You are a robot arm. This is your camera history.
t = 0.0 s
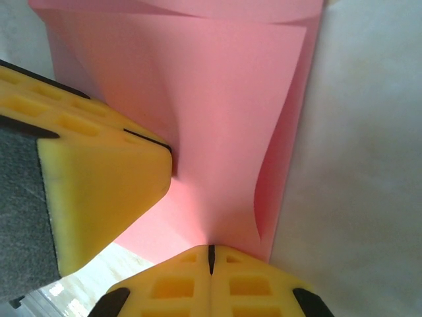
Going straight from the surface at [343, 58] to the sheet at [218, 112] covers 3.3 cm.
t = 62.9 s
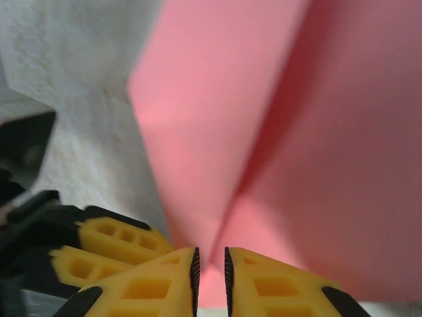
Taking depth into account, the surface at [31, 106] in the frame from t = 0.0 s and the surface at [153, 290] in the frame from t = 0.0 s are 5.4 cm apart.
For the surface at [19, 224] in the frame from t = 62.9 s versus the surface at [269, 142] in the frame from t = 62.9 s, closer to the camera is the surface at [269, 142] in the frame from t = 62.9 s.
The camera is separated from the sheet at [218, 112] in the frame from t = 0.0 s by 7.2 cm.
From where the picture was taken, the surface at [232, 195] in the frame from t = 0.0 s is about 8.0 cm away.
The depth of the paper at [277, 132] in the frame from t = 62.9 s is 9.7 cm.
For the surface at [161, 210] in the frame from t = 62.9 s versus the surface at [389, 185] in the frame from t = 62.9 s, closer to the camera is the surface at [389, 185] in the frame from t = 62.9 s.
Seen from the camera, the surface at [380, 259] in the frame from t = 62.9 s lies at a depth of 7.9 cm.
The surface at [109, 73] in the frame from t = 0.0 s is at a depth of 8.8 cm.
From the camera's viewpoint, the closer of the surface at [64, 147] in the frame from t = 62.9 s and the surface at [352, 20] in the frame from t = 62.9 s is the surface at [352, 20] in the frame from t = 62.9 s.
